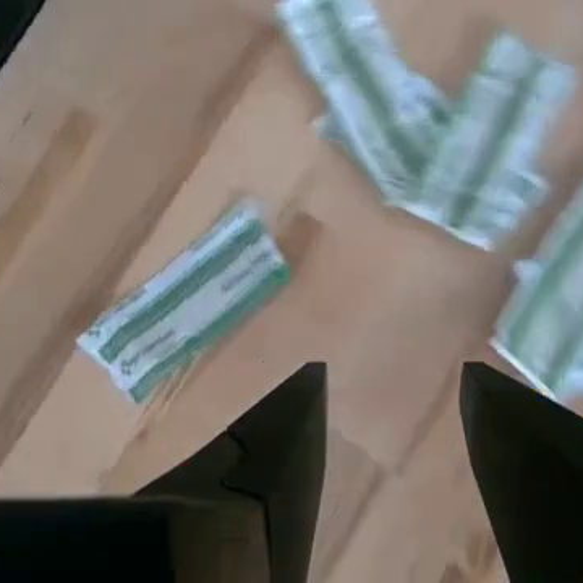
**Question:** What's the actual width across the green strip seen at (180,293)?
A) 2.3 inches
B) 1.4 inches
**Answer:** B)

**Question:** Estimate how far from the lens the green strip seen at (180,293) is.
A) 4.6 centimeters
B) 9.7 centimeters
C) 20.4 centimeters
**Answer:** C)

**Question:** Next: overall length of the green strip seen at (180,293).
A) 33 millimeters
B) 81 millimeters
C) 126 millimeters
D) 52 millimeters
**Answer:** B)

